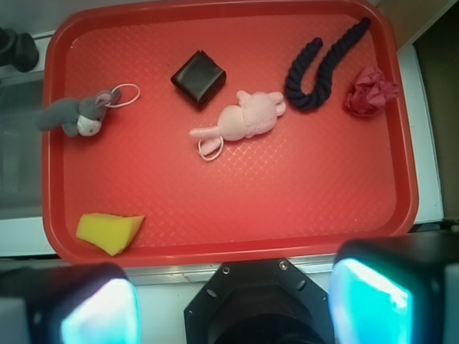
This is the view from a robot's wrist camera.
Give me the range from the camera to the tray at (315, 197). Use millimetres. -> About 297 mm.
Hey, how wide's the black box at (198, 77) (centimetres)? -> About 4.5 cm.
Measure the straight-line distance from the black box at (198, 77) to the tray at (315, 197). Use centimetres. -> About 18.3 cm.
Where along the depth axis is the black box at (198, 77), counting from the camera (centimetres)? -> About 28.2 cm.
